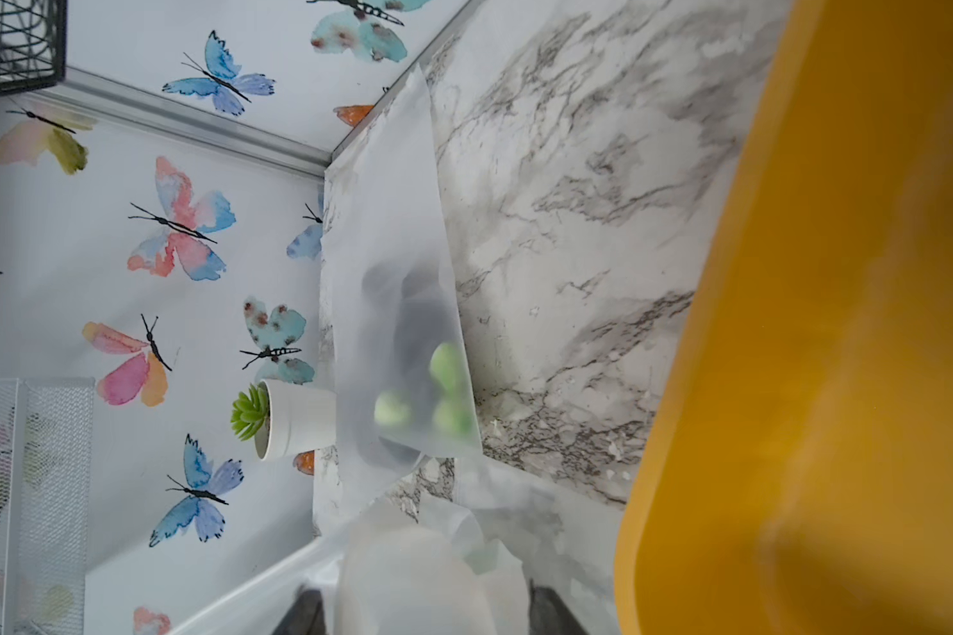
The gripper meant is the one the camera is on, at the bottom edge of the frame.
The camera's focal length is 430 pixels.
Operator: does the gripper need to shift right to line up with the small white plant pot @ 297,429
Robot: Nope.
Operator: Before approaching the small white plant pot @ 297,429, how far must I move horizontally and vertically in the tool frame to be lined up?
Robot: Left by 13.8 centimetres, down by 18.9 centimetres.
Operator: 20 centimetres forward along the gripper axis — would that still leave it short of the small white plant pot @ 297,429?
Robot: Yep.
